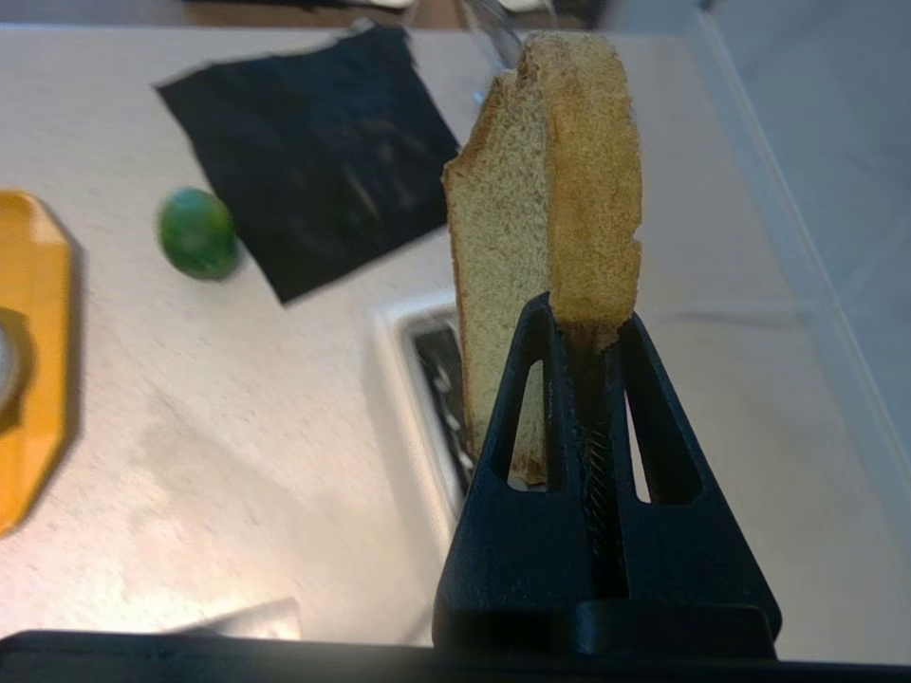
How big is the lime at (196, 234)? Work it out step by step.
Actual size ~ 7.7 cm
Opposite edges: (190, 187), (203, 278)
Size in the image = sqrt((203 - 190)**2 + (278 - 187)**2) = 92 px
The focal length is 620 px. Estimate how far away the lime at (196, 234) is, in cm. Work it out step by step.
Distance = focal length * actual size / size in the image = 620 * 7.7 / 92 = 51.9 cm
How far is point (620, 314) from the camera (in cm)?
10.8
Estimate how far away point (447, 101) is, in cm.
67.8
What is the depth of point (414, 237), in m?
0.611
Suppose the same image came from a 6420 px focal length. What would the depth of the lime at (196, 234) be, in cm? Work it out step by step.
Distance = focal length * actual size / size in the image = 6420 * 7.7 / 92 = 537.3 cm
